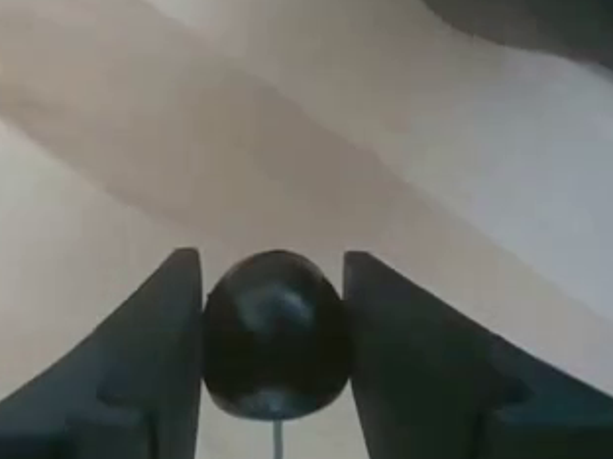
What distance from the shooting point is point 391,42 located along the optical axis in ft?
0.56

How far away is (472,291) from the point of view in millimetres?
187

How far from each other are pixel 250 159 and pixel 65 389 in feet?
0.39

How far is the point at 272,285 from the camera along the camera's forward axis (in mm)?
96

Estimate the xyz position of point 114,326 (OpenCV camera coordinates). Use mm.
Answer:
(-23, 12, 75)

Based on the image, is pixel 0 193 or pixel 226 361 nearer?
pixel 226 361

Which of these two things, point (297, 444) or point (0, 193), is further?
point (297, 444)

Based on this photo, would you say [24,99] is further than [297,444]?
No

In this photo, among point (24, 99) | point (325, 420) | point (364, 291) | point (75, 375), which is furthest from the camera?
point (325, 420)

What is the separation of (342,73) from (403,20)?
2.1 cm

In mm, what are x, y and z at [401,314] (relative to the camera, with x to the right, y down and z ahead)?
(12, 11, 83)

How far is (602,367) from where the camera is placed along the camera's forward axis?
195 mm

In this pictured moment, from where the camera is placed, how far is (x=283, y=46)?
0.551 ft

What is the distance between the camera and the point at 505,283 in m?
0.19

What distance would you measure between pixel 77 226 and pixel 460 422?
0.13 m

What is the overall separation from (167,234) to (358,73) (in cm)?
6.8

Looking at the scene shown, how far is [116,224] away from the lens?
0.17 m

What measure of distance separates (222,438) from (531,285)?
0.320 feet

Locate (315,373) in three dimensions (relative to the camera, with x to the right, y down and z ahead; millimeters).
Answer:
(1, 21, 96)

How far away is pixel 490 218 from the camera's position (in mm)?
183

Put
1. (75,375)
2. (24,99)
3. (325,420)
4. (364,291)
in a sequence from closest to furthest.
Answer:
(75,375) → (364,291) → (24,99) → (325,420)

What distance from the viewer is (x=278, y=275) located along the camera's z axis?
0.10m

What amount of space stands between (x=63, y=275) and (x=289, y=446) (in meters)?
0.08
